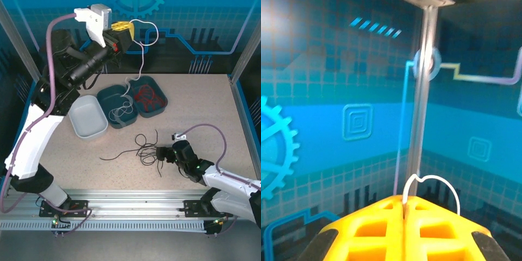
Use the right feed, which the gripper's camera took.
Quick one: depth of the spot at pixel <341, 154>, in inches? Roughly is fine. 26 in
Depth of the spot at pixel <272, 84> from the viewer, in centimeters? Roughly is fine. 48 cm
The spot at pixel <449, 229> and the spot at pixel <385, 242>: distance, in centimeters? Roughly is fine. 2 cm
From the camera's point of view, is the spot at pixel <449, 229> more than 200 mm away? no
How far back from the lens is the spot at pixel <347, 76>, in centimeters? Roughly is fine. 61 cm
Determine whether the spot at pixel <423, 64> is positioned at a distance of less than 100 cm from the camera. yes
